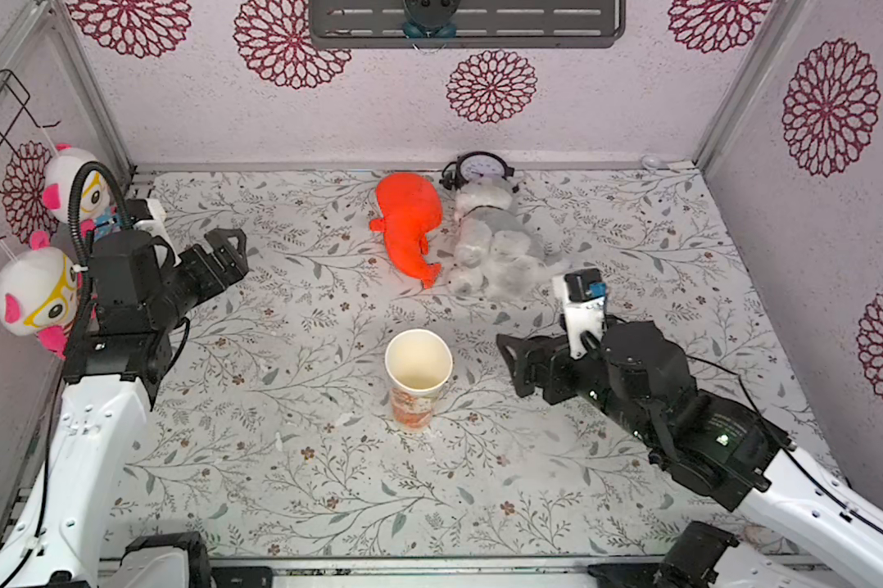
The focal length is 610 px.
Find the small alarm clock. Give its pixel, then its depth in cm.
(469, 165), 121.6 cm
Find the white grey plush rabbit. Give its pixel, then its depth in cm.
(495, 255), 96.6 cm
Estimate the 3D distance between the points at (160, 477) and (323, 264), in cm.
42.0
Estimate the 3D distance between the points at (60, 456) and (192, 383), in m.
0.474
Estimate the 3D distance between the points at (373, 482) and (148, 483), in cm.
31.2
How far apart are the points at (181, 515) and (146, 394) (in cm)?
35.9
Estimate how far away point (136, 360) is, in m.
0.560
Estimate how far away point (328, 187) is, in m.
1.214
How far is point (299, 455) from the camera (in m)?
0.874
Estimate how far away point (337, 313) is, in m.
1.028
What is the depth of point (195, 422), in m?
0.905
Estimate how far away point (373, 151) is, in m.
1.262
